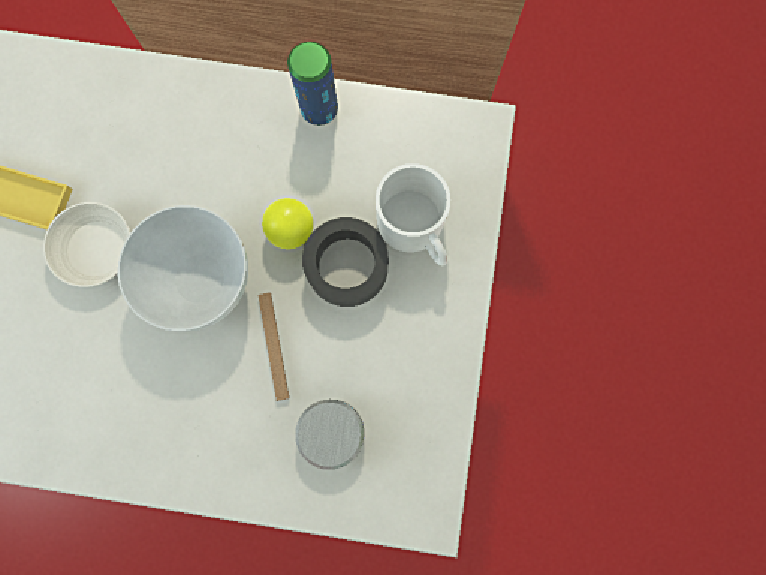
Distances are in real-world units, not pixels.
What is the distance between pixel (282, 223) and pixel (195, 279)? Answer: 150 mm
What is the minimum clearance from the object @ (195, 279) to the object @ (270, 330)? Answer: 27 mm
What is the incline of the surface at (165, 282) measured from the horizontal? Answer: 38 degrees
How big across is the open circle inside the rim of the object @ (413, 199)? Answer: 83 mm
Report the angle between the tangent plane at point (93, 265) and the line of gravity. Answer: 90 degrees
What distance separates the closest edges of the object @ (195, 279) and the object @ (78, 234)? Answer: 20 mm
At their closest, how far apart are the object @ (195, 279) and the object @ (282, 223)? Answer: 33 mm
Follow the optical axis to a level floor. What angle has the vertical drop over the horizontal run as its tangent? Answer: 80 degrees
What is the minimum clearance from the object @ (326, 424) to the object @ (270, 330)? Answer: 27 mm
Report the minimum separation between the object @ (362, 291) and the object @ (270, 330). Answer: 53 mm
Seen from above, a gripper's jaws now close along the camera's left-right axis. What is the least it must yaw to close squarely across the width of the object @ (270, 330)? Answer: 12 degrees
